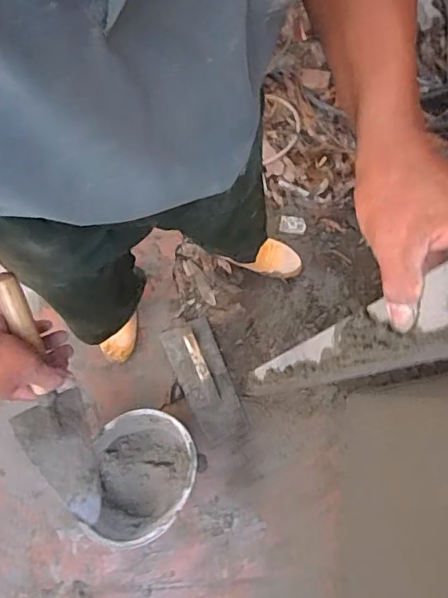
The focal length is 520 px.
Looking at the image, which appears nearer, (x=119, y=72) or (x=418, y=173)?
(x=119, y=72)

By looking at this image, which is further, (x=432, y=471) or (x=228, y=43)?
(x=432, y=471)

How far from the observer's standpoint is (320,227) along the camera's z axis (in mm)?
1420

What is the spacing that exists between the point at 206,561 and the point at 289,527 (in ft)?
0.689

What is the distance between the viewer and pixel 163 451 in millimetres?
1248

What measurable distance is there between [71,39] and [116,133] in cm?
8.0

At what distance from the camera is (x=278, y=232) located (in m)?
1.436

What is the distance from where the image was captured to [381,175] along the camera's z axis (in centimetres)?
33.3

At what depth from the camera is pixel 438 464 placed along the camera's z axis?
1280 millimetres

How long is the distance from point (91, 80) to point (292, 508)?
1190 mm

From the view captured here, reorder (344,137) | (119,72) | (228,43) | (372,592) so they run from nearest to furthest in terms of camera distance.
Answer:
(119,72) < (228,43) < (372,592) < (344,137)

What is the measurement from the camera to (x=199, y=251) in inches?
55.26

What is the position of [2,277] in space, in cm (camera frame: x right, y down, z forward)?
(-23.3, -2.3, 53.9)

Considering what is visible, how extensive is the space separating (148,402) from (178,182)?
979mm

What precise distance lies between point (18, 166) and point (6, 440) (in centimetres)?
117.8

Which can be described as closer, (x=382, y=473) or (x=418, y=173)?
(x=418, y=173)

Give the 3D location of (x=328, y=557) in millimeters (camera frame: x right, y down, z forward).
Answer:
(240, 592, 1245)

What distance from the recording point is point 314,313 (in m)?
1.359

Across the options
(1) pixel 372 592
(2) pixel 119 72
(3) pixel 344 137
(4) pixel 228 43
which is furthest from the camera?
(3) pixel 344 137

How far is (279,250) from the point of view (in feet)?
4.480

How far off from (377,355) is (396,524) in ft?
3.396

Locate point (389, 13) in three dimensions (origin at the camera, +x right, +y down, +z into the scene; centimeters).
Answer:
(11.1, -19.2, 34.5)

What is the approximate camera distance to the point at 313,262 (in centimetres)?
139.5
